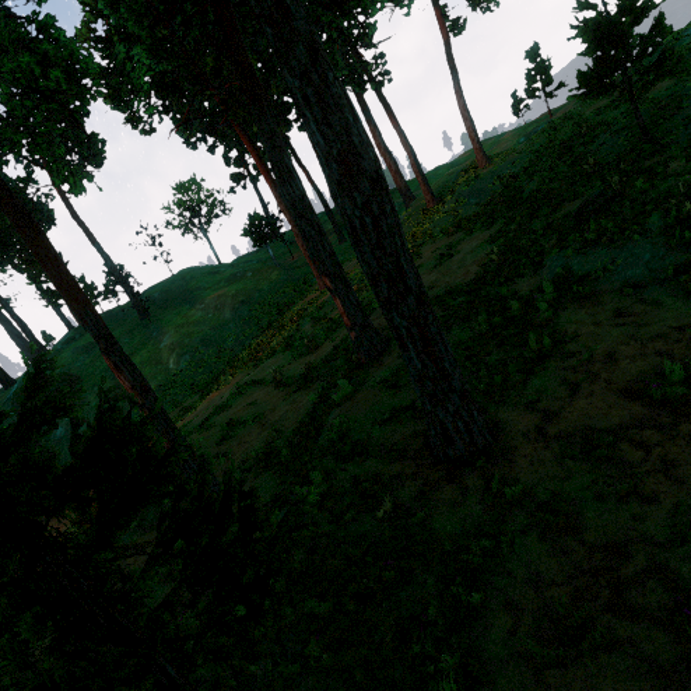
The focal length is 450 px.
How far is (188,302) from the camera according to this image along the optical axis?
158 feet

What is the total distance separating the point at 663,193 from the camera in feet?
37.4

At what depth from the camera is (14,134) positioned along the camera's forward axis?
8329 millimetres

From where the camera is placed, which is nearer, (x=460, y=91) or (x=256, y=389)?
(x=256, y=389)

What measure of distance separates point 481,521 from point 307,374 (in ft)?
45.2

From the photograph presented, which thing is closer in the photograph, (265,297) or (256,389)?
(256,389)

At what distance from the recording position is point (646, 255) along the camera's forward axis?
10.3 meters

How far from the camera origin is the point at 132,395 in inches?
161

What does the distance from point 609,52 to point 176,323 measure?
37440 millimetres

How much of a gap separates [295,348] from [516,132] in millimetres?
33599

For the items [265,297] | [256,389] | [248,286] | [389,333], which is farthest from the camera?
[248,286]

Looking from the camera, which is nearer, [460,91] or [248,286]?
[460,91]

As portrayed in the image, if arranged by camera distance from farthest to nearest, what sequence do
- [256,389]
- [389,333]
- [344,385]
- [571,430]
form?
[256,389]
[389,333]
[344,385]
[571,430]

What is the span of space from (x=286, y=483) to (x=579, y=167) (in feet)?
60.5

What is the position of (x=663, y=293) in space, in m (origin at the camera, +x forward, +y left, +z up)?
(9.45, -6.51, 1.03)

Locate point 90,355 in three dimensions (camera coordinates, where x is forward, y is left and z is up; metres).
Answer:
(46.31, 26.77, -1.24)

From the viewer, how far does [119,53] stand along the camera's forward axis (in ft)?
30.3

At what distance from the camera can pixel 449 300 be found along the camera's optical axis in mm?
16279

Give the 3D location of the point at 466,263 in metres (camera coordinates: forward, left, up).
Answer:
(20.01, -5.22, 3.47)

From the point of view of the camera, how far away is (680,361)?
7.38 meters

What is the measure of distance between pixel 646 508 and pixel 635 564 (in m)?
0.84

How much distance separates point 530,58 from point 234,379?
128 ft

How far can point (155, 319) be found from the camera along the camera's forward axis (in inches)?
1879
